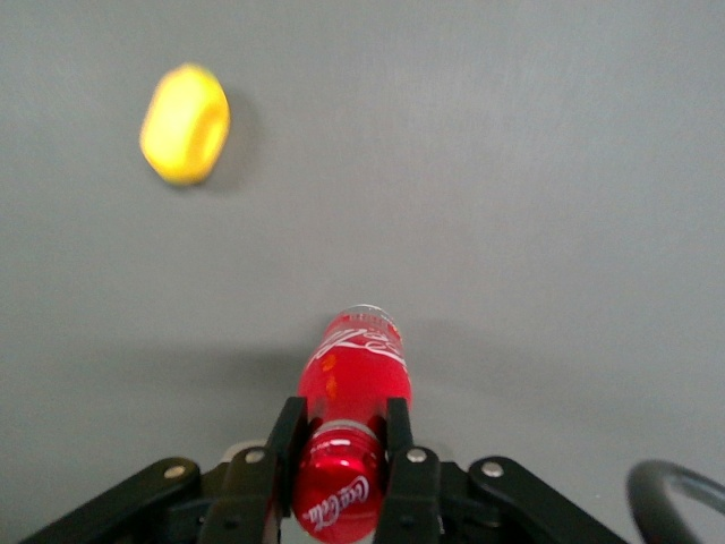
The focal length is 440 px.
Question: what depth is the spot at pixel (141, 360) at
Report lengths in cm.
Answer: 36.3 cm

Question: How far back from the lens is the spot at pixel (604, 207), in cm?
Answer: 35.3 cm

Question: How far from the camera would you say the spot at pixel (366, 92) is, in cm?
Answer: 34.0 cm

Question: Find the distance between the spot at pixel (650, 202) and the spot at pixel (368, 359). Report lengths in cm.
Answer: 30.7 cm

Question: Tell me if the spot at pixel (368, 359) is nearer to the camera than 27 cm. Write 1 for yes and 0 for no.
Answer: 1

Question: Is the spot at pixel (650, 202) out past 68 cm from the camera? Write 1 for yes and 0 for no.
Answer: 0

